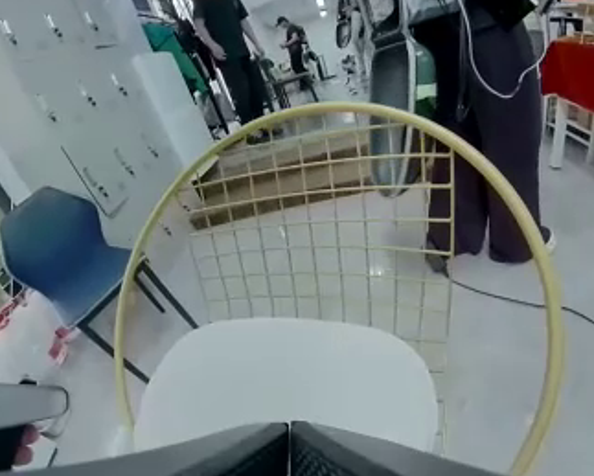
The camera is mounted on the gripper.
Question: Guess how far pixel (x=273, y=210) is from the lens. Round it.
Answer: Approx. 1.88 metres

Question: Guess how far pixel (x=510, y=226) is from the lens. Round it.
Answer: Approx. 0.86 metres

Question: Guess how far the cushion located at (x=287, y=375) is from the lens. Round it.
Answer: Approx. 0.34 metres

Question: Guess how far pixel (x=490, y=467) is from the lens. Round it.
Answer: Approx. 0.44 metres

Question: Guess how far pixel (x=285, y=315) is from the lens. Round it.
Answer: Approx. 1.09 metres

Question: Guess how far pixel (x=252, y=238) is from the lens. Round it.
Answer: Approx. 1.69 metres

